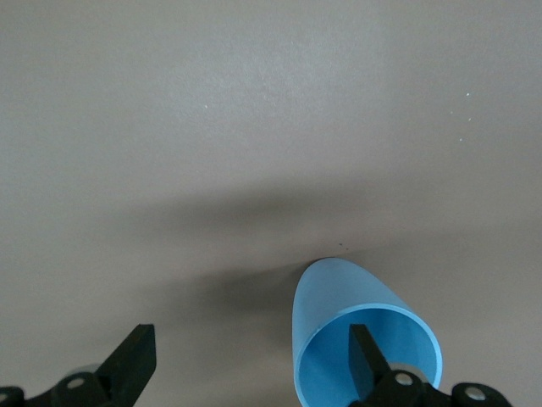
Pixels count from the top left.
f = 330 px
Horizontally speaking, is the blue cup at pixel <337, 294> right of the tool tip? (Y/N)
Y

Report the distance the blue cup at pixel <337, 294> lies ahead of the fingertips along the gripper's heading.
Close to 2.4 cm.

